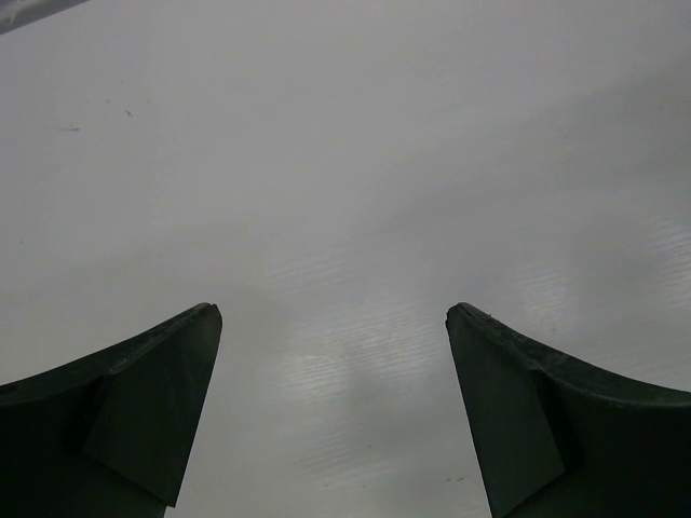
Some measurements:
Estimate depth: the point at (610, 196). 258 mm.
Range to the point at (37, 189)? 348 mm.
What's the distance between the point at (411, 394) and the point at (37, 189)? 342 mm.
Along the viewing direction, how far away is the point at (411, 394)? 254 mm.
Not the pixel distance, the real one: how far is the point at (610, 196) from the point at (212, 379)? 280 mm.
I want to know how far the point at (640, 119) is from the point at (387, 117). 163 mm.
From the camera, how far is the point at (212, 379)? 280 mm.
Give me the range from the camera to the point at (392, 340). 264 mm.
